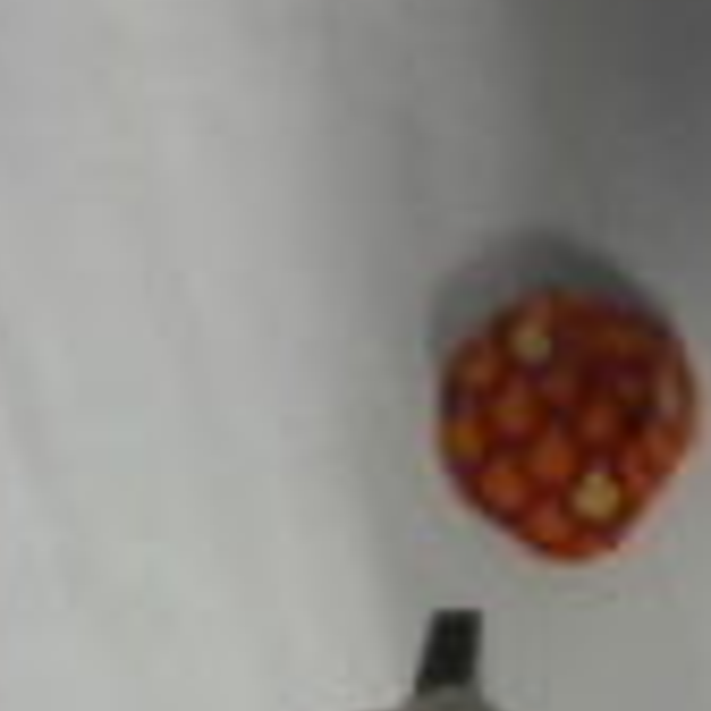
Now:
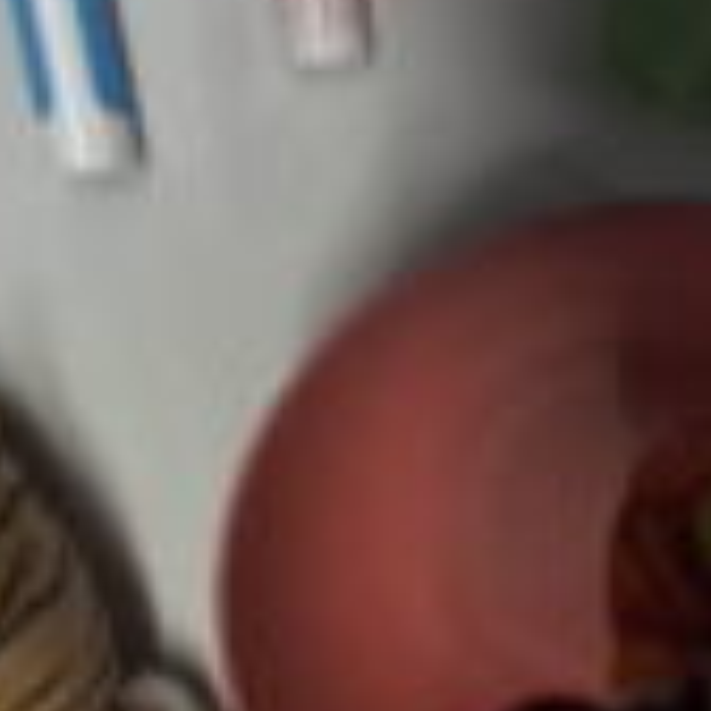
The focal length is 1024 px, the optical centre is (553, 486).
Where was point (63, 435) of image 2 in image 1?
out of view
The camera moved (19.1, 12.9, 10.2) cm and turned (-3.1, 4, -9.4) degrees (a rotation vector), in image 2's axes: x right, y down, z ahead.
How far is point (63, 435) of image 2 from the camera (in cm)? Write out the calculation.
In image 1: out of view, so can't triangulate
Depth ≈ 25.1 cm
